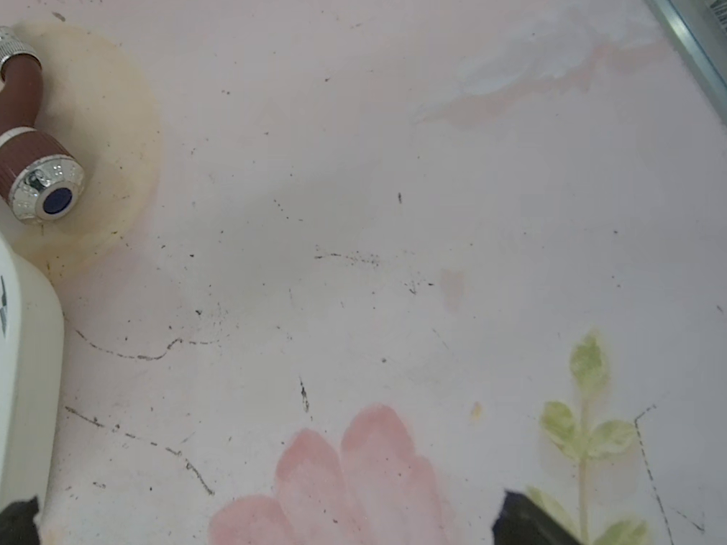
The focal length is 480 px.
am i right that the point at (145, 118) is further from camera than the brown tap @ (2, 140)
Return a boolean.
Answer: true
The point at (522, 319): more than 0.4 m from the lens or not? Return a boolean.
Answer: false
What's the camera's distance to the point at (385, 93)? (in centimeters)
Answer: 26.6 cm
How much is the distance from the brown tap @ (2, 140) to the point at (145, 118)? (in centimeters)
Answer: 7.2 cm
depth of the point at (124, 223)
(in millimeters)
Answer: 232 mm
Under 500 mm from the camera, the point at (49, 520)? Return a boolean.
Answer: true
